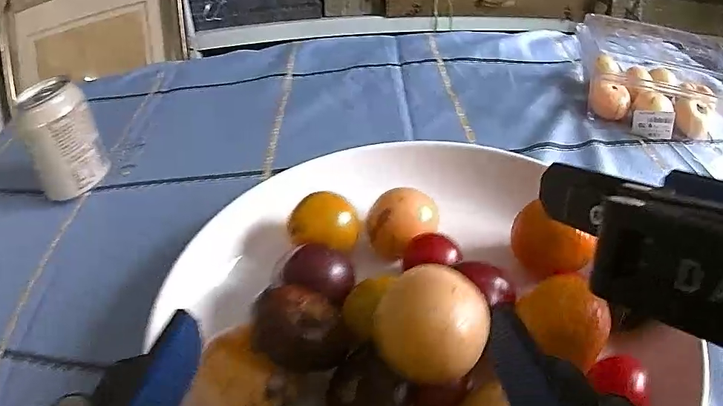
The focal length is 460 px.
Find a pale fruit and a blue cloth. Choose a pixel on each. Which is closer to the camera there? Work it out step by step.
Pale fruit: at (433, 317), depth ≈ 14.9 cm
Blue cloth: at (16, 297), depth ≈ 24.4 cm
Compare the depths: 14.9 < 24.4
Closer to the camera: pale fruit
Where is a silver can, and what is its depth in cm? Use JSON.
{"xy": [53, 119], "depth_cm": 28.5}
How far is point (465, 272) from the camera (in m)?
0.19
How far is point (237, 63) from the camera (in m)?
0.49
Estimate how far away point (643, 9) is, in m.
1.04
